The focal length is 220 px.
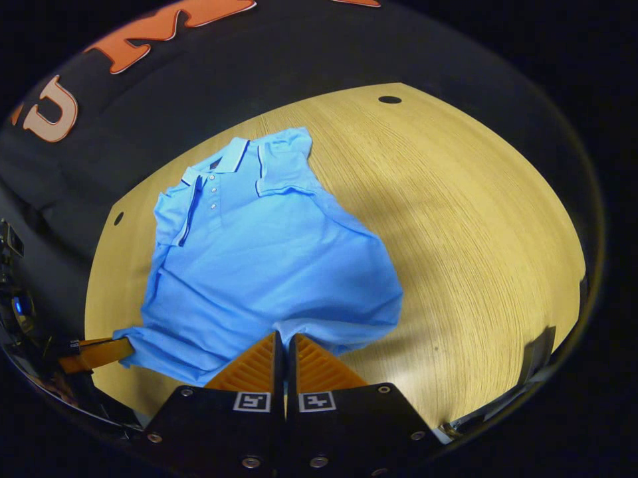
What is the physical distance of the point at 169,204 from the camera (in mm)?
332

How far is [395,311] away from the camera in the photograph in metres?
0.174

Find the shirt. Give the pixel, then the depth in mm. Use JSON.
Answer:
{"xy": [260, 266], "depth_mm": 226}

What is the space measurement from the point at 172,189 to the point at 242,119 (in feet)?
0.932

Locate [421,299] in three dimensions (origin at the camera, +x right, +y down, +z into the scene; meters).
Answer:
(0.099, 0.063, 0.177)

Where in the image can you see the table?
[486,233]

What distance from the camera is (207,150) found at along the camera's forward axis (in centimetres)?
43.1

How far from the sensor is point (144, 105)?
268mm

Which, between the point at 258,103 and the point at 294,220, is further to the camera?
the point at 258,103

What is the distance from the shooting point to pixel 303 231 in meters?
0.238

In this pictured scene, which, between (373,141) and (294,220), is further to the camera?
(373,141)

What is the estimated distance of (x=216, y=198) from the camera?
0.306 metres

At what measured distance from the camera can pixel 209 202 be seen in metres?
0.306

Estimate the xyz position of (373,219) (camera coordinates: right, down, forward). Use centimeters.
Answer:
(6.1, -2.4, 23.0)

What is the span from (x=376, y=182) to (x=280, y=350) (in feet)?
0.763

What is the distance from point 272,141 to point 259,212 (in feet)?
0.613

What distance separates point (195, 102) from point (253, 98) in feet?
0.475

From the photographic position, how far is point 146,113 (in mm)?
293

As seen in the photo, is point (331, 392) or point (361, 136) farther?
point (361, 136)
